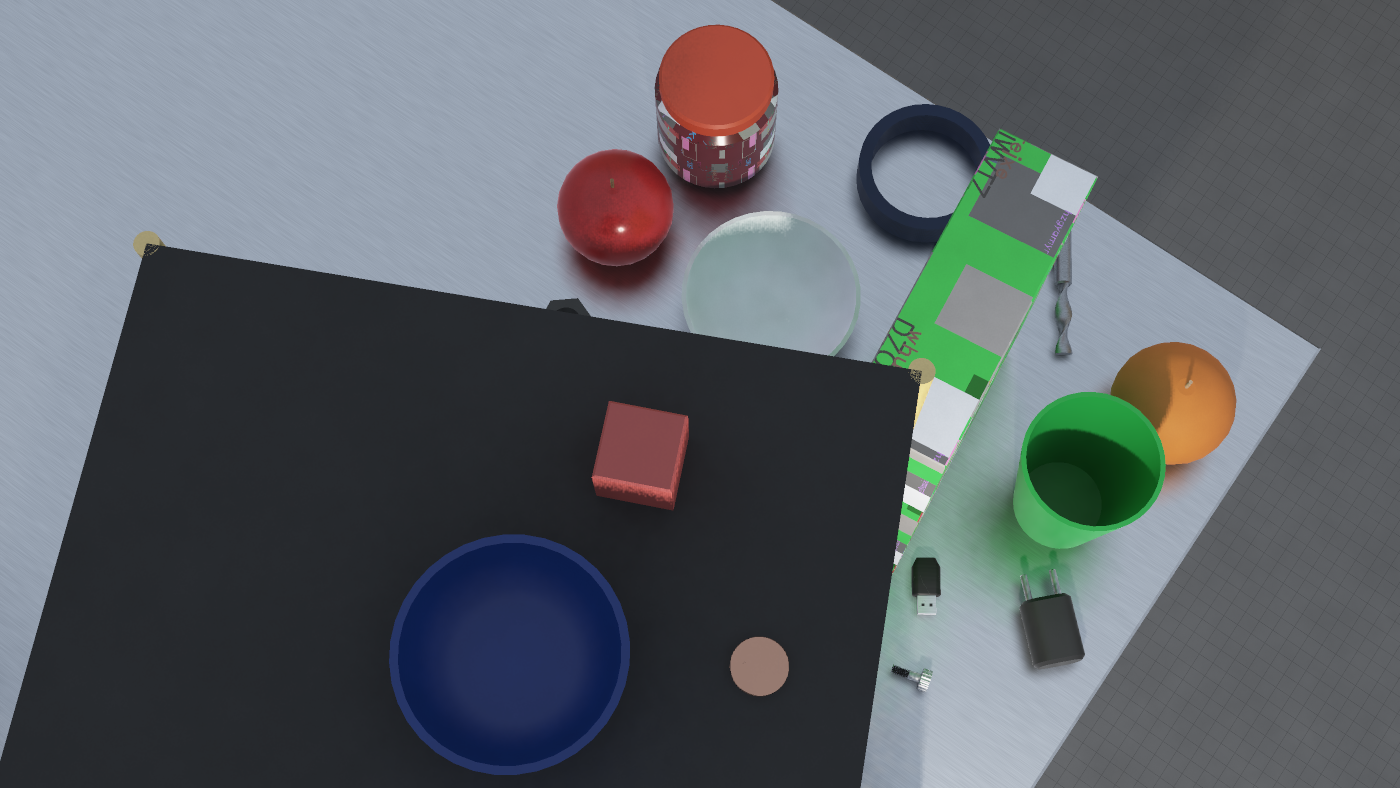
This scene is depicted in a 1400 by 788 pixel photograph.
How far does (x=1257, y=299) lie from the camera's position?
6.471 ft

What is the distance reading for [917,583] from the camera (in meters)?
1.161

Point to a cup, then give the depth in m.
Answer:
[1086, 469], 1.183 m

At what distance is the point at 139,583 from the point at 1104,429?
0.658 metres

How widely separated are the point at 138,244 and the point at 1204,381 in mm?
694

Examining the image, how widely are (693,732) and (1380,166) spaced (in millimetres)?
1620

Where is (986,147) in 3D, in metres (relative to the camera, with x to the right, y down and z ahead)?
(0.196, -0.168, 1.233)

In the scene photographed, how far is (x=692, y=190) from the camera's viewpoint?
1.251m

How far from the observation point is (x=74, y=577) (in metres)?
0.655

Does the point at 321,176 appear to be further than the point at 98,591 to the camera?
Yes

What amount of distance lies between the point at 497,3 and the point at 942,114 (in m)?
0.329

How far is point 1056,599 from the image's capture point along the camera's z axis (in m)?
1.141

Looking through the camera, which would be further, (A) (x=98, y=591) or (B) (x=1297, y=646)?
(B) (x=1297, y=646)

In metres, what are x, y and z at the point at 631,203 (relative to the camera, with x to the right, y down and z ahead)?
(-0.045, -0.124, 1.174)

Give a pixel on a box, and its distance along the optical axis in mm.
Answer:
(978, 299), 915 mm

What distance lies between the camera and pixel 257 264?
689 mm

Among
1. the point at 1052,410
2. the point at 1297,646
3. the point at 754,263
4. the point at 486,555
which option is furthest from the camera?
the point at 1297,646

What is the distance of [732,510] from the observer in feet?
2.166

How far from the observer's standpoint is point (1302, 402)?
1.938 m
